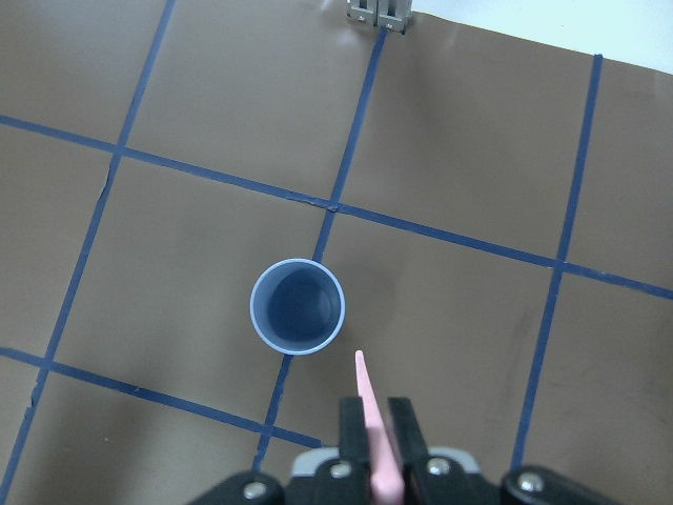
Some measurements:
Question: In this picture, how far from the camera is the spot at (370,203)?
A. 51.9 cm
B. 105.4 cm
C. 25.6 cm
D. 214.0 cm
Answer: A

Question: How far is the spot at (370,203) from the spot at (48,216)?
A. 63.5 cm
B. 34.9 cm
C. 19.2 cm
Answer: B

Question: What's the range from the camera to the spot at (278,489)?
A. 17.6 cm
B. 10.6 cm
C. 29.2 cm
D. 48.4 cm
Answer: B

